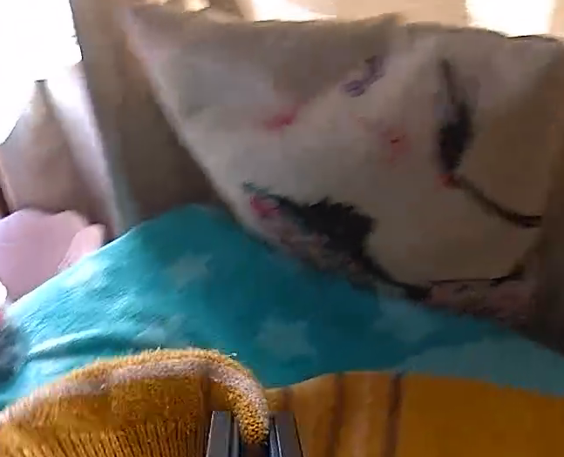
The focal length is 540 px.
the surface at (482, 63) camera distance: 25.4cm.
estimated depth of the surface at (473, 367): 38.1cm.
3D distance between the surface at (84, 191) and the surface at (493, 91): 110.3cm.
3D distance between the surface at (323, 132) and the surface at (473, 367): 20.7cm.
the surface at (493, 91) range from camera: 25.5cm.
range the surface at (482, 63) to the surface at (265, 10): 27.6cm.
